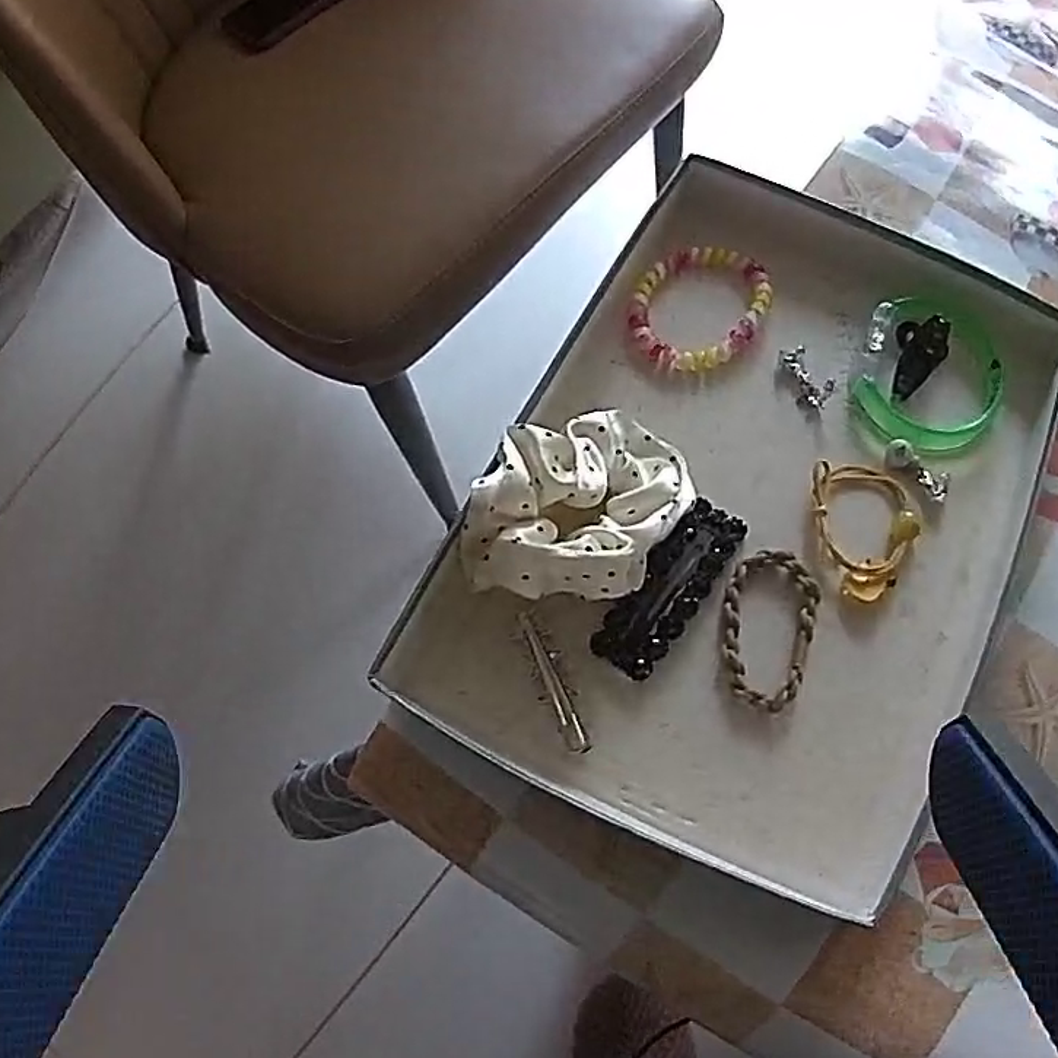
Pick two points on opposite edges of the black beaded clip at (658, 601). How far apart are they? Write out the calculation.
Actual size ≈ 8.0 cm
Edges: (611, 664), (727, 512)
Apparent size = √((727 − 611)² + (664 − 512)²) = 191 px
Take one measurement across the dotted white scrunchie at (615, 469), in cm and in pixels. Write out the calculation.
Actual size ≈ 6.5 cm
Edges: (496, 465), (643, 560)
Apparent size = √((643 − 496)² + (560 − 465)²) = 175 px
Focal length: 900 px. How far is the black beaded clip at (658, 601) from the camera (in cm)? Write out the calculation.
Depth = focal length × actual size ÷ apparent size = 900 × 8.0 ÷ 191 = 37.7 cm
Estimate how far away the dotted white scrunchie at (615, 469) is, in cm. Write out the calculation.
Depth = focal length × actual size ÷ apparent size = 900 × 6.5 ÷ 175 = 33.4 cm
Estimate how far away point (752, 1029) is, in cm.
29.0
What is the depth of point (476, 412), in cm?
104.3
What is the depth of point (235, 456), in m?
1.048
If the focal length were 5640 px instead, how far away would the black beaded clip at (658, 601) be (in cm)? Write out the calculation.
Depth = focal length × actual size ÷ apparent size = 5640 × 8.0 ÷ 191 = 236.2 cm
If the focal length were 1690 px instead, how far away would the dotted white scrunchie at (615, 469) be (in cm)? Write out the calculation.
Depth = focal length × actual size ÷ apparent size = 1690 × 6.5 ÷ 175 = 62.8 cm
